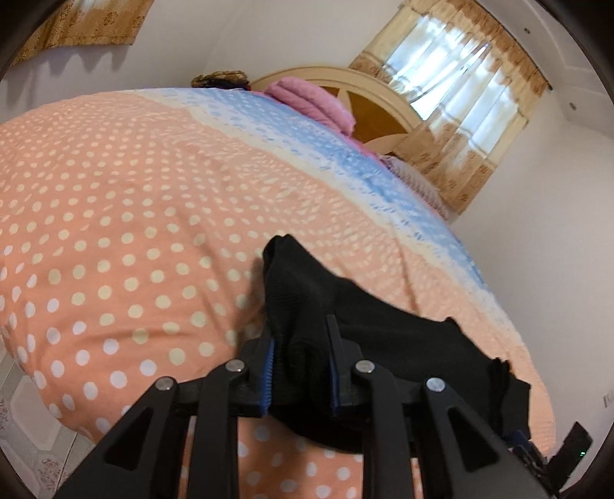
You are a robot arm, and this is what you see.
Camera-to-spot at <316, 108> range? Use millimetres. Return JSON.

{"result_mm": 1163}

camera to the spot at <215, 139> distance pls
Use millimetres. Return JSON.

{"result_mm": 308}

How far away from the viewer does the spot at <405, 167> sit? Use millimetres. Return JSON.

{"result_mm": 1429}

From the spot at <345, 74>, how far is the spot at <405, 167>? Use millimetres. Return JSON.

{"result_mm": 843}

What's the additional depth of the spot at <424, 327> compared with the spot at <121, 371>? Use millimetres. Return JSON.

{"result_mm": 134}

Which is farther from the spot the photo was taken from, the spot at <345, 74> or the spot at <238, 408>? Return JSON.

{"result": "spot at <345, 74>"}

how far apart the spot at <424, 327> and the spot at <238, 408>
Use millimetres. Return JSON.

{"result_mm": 213}

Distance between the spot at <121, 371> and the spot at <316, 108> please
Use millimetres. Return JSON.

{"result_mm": 1453}

